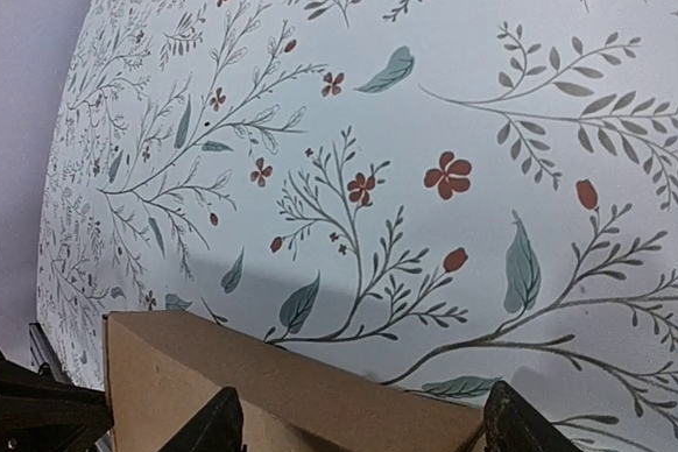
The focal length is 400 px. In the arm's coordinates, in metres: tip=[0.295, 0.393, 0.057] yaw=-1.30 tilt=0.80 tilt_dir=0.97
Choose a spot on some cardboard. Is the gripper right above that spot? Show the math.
Cardboard: pixel (322, 424)
Where the gripper would land: (434, 365)
Offset right in the image ≈ -0.013 m
Offset up in the image ≈ -0.008 m
Image right, in the arm's axes = (cos(yaw), sin(yaw)) = (cos(-1.30), sin(-1.30)) = (0.267, -0.964)
Image up, in the arm's axes = (-sin(yaw), cos(yaw)) = (0.964, 0.267)
Move = offset right × image right + offset up × image up = -0.013 × (0.267, -0.964) + (-0.008) × (0.964, 0.267) = (-0.011, 0.010) m
Target = tip + move = (0.295, 0.393) + (-0.011, 0.010) = (0.284, 0.403) m
Length of the move = √((-0.011)² + 0.010²) = 0.015 m
Lined up (within 0.02 m)? 0.015 < 0.02, so yes
